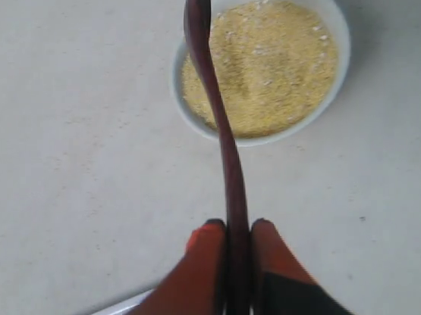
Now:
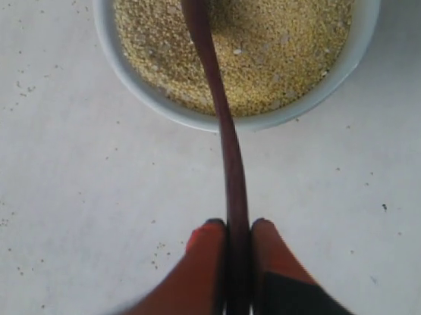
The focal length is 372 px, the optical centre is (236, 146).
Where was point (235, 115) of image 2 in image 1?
[248, 137]
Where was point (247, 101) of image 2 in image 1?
[259, 129]
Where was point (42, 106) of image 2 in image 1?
[132, 134]
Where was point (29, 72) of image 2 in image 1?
[127, 112]
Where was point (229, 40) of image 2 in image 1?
[251, 90]
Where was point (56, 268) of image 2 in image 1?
[123, 247]
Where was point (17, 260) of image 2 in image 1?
[99, 239]
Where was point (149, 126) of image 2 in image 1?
[199, 151]
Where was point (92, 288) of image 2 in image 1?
[145, 265]
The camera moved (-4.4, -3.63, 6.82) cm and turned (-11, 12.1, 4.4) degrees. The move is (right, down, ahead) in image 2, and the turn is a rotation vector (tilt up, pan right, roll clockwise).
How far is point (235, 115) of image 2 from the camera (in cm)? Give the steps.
In image 1: (248, 137)
Lens distortion: small
Corrected for the turn = (248, 137) rotated by (11, -12.1, -4.4) degrees = (164, 66)
Shift in x = 164 - 235 = -71 px
Pixels from centre = 164 - 236 = -72 px
Depth = (focal length × move right - pixels from centre × move ahead) / shift = (372 × (-4.4) - (-72) × 6.82) / (-71) = (-1636.8 - (-491.04)) / (-71) = -1145.76 / (-71) = 16.1 cm
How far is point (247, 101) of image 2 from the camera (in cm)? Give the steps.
In image 1: (259, 129)
Lens distortion: small
Corrected for the turn = (259, 129) rotated by (11, -12.1, -4.4) degrees = (175, 56)
Shift in x = 175 - 247 = -72 px
Pixels from centre = 175 - 236 = -61 px
Depth = (focal length × move right - pixels from centre × move ahead) / shift = (372 × (-4.4) - (-61) × 6.82) / (-72) = (-1636.8 - (-416.02)) / (-72) = -1220.78 / (-72) = 17.0 cm
